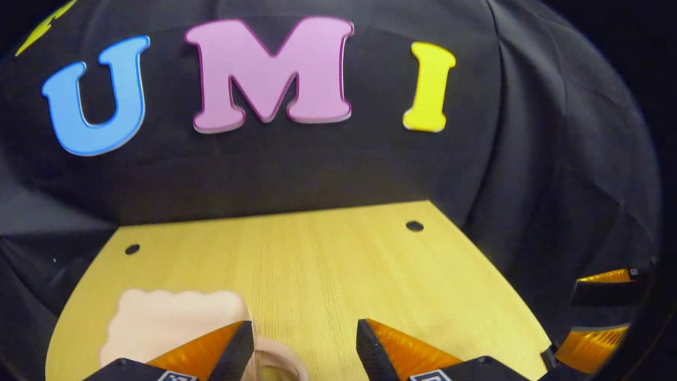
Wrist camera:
the surface at <455, 136> distance from viewpoint: 62.1 cm
farther target (the surface at <383, 43>, the surface at <205, 175>): the surface at <205, 175>
3D distance between the surface at <479, 338> and the surface at <455, 136>: 58.1 cm
the surface at <121, 175> depth (from camera): 44.1 cm
the surface at <288, 106> range from camera: 45.8 cm
the surface at <383, 43> distance from the surface at <205, 175>: 53.3 cm
depth gap the surface at <176, 259> vs the surface at <479, 338>: 17.8 cm
range the surface at <288, 106> to the surface at <121, 175>: 48.6 cm
